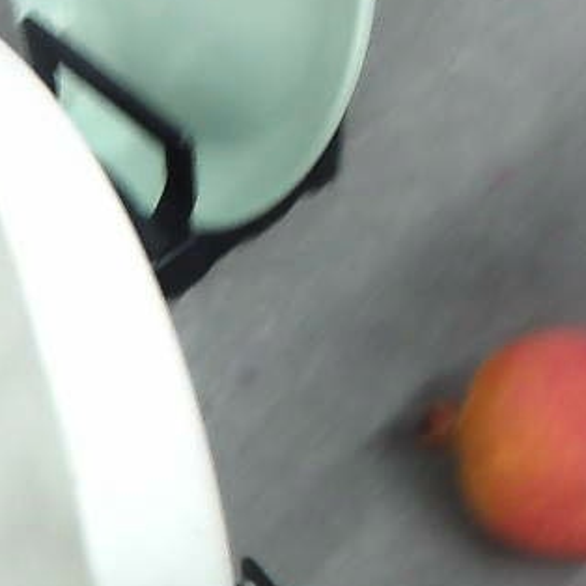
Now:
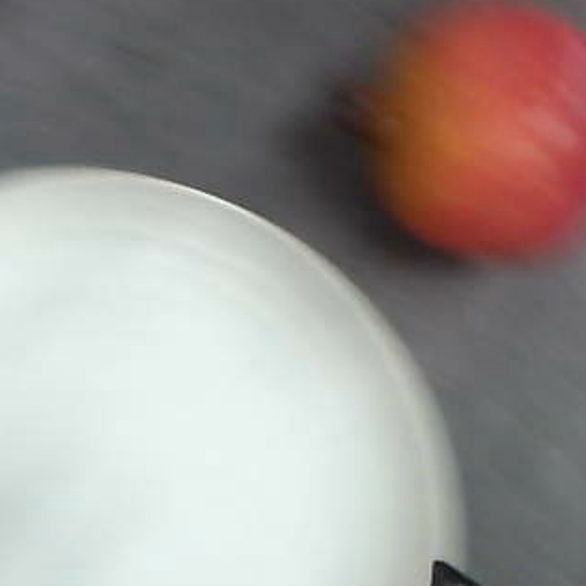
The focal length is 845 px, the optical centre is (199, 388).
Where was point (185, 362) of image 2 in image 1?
out of view
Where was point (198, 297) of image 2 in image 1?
out of view
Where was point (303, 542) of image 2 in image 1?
out of view
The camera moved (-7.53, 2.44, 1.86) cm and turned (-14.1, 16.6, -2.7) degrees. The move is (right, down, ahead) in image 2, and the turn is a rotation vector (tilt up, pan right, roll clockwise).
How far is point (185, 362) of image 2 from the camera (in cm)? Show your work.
Match in image 1: out of view, so can't triangulate
Depth by eye ≈ 29.2 cm
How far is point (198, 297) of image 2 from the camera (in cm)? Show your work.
Match in image 1: out of view, so can't triangulate
Depth by eye ≈ 29.9 cm
